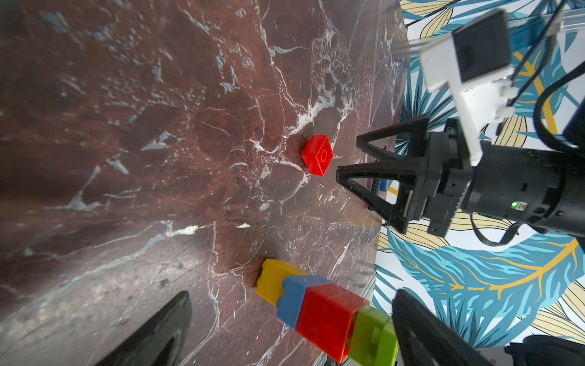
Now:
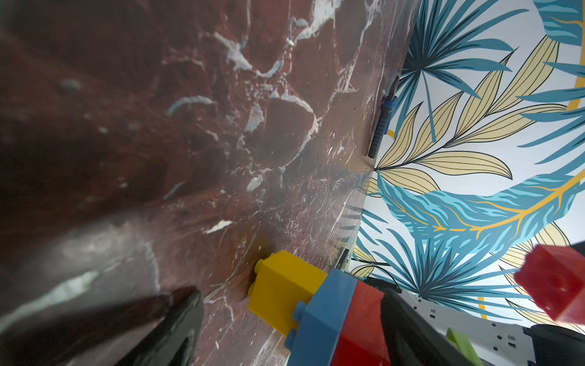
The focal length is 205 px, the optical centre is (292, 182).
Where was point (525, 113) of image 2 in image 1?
hidden
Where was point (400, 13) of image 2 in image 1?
[378, 105]
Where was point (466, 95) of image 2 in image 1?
hidden
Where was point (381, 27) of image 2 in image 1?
[358, 117]
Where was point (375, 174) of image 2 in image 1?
[384, 229]
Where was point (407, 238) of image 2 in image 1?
[425, 297]
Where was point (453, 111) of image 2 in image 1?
hidden
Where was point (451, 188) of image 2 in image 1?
[459, 243]
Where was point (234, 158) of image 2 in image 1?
[253, 190]
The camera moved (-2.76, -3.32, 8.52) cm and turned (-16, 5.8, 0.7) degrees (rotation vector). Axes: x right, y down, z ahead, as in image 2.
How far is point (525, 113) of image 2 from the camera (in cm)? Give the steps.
Match in image 1: hidden, so can't triangulate
Depth by eye ≈ 50.2 cm
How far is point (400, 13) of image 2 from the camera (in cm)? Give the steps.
Match in image 1: (378, 105)
Lens distortion: small, but non-square pixels can throw off triangulation
Depth by eye ≈ 32.4 cm
